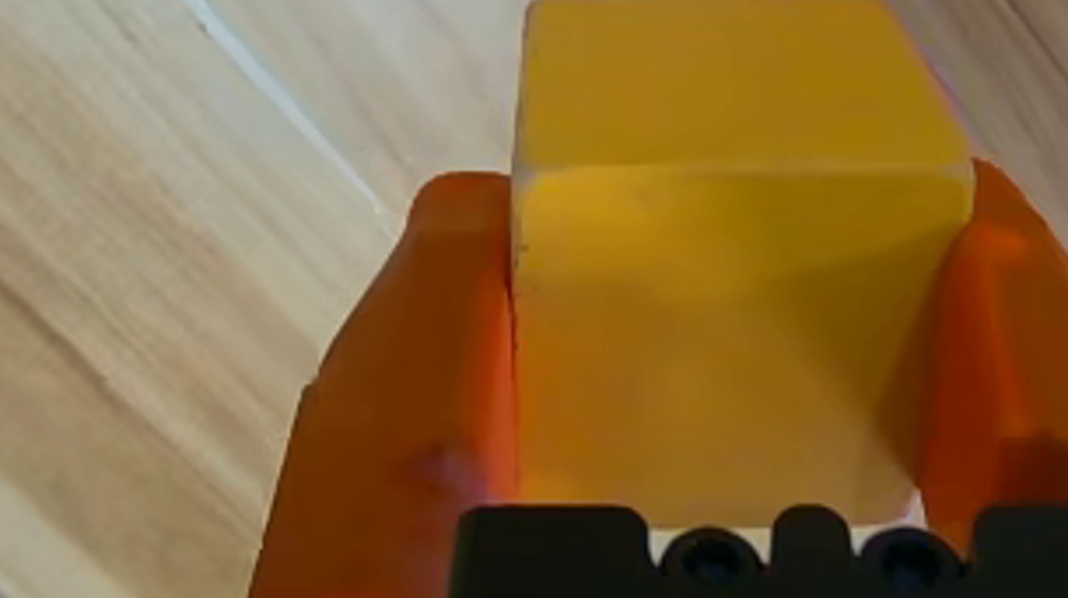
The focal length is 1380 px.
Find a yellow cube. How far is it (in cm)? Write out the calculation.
Position in the image: (744, 169)
Opposite edges: (516, 260), (940, 260)
Size in pixels = 940 - 516 = 424 px
Physical size ≈ 3.8 cm
Depth = focal length × physical size / size in pixels = 1380 × 3.8 / 424 = 12.4 cm
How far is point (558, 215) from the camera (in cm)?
11.9
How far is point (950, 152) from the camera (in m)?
0.121
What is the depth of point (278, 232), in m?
0.218
